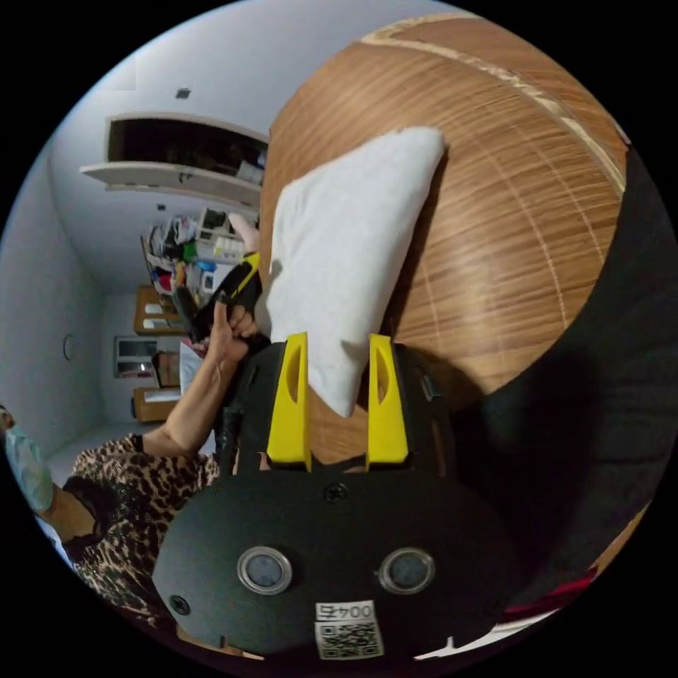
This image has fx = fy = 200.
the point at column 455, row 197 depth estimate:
22 cm
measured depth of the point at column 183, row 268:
250 cm
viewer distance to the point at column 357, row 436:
39 cm
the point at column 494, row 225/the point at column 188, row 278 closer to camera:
the point at column 494, row 225
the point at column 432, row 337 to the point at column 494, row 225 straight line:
18 cm
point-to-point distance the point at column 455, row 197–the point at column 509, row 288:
16 cm
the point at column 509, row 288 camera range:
19 cm
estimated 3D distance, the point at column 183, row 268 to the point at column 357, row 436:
366 cm
